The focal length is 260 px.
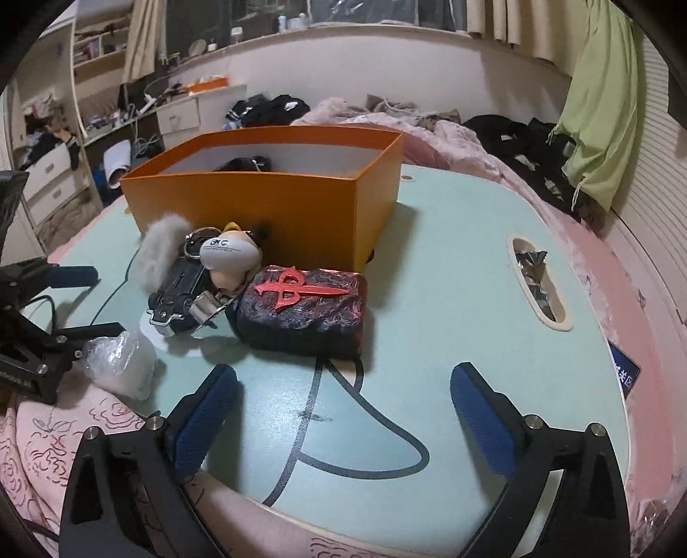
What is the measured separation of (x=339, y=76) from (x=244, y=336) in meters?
1.446

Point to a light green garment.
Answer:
(600,108)

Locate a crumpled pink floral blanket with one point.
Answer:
(447, 138)

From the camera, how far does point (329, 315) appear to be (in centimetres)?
11.2

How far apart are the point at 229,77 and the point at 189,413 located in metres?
1.860

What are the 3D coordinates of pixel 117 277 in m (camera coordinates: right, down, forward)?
(-0.201, -0.012, 0.172)

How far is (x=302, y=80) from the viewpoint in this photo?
1.088 metres

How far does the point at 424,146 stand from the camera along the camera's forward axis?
0.394 metres

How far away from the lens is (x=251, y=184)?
128mm

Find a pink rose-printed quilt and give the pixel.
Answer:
(64, 433)

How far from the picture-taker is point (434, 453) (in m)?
0.092

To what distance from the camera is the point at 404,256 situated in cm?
18.2

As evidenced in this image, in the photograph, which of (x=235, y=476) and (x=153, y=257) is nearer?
(x=235, y=476)

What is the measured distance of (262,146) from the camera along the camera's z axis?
0.779 ft

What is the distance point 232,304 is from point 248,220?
2.18 inches

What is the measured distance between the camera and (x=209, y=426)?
79mm

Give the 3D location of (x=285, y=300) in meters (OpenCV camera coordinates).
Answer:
(-0.026, 0.004, 0.116)

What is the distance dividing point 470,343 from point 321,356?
0.080 meters

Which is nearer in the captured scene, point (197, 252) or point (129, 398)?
point (129, 398)

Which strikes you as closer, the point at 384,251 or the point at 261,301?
the point at 261,301
